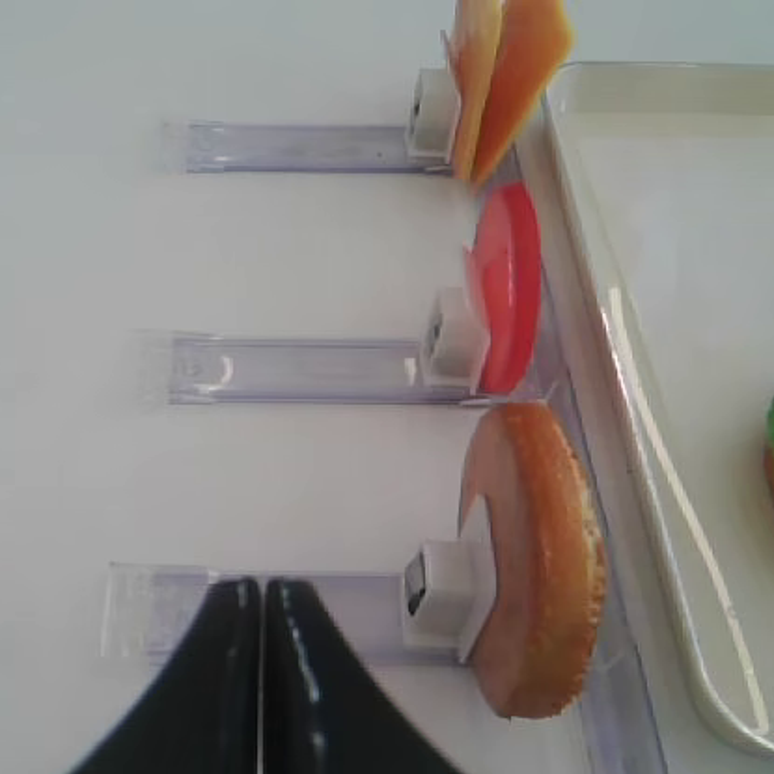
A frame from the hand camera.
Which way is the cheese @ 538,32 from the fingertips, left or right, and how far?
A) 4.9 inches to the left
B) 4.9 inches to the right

B

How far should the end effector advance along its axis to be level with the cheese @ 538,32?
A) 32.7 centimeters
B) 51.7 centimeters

A

